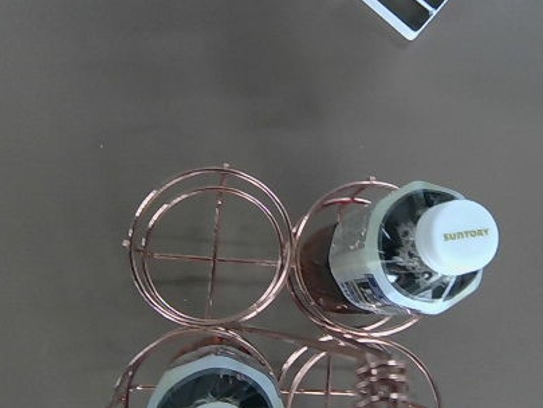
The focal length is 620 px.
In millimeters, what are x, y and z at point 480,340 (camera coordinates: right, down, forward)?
(162, 106, 472)

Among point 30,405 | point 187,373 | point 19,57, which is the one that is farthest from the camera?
point 19,57

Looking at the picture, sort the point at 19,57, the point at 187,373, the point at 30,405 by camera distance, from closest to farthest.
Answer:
1. the point at 187,373
2. the point at 30,405
3. the point at 19,57

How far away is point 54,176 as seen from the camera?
47.2 cm

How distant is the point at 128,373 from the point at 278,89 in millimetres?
237

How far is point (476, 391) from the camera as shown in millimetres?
467

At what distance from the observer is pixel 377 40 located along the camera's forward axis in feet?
1.636

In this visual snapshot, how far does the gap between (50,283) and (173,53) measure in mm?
193

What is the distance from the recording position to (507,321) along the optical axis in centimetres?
47.5

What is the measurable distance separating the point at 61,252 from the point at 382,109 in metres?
0.264

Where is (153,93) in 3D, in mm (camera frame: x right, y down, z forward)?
(-89, -84, 484)

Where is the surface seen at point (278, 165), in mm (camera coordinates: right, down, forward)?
(5, -29, 482)

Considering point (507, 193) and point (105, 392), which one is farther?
point (507, 193)

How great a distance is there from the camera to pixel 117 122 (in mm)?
479

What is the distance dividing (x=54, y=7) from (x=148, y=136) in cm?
12.1

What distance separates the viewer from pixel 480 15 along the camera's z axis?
0.506 m

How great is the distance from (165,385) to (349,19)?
0.329m

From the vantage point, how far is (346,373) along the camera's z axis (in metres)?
0.465

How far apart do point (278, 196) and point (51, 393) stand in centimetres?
21.0

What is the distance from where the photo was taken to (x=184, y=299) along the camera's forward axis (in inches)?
18.33

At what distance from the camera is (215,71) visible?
488 millimetres

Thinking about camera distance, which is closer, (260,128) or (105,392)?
(105,392)
